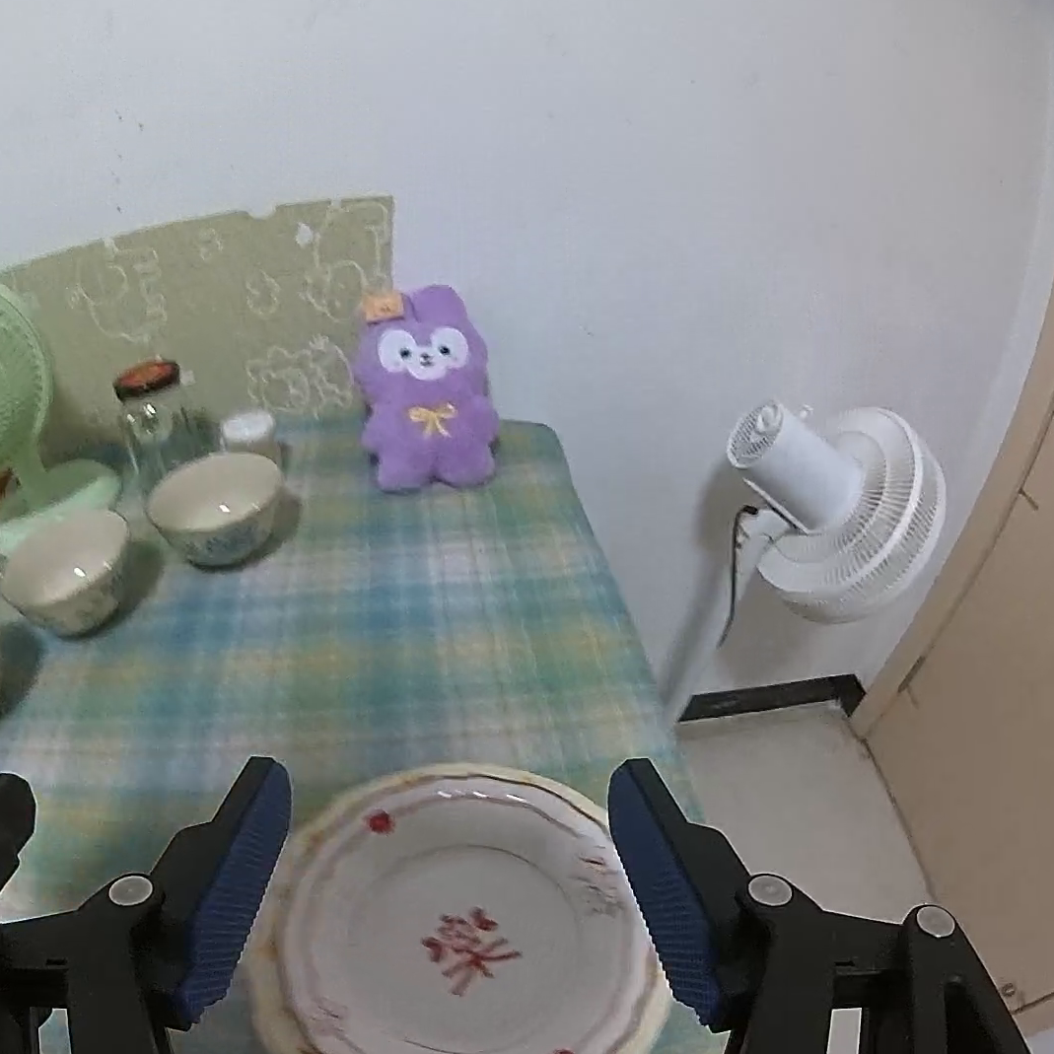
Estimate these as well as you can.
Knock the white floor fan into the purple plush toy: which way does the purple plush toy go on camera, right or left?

Left.

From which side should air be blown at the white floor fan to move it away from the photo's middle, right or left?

Left.

